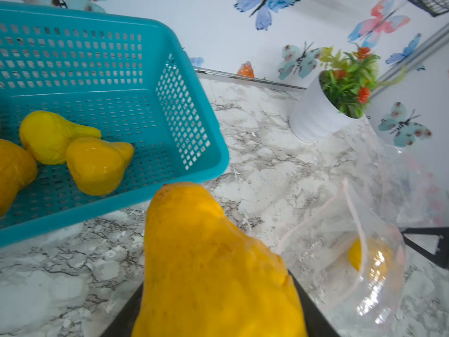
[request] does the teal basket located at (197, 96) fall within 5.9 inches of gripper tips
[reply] no
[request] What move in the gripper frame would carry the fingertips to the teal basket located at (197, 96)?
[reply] left by 0.8 inches; up by 2.2 inches; forward by 8.9 inches
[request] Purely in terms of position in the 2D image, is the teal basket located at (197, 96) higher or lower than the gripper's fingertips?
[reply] higher
